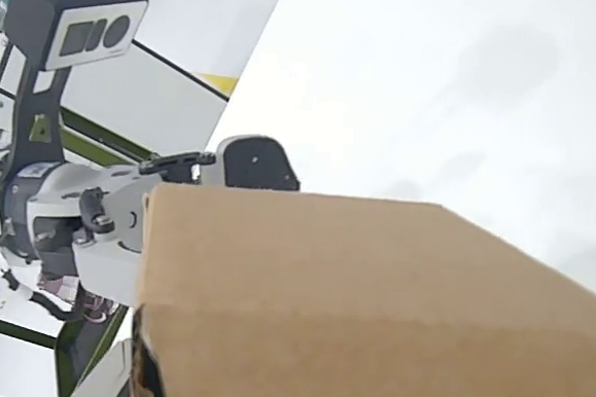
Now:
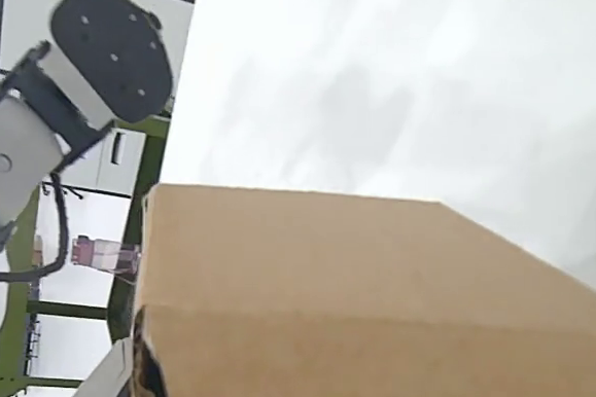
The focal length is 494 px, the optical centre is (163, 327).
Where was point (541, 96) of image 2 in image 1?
[534, 242]
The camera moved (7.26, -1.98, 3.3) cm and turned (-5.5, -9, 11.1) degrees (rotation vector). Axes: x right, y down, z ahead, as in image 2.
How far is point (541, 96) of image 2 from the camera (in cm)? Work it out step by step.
In image 1: (534, 242)
Lens distortion: too large to triangulate
Estimated depth ≈ 16.9 cm
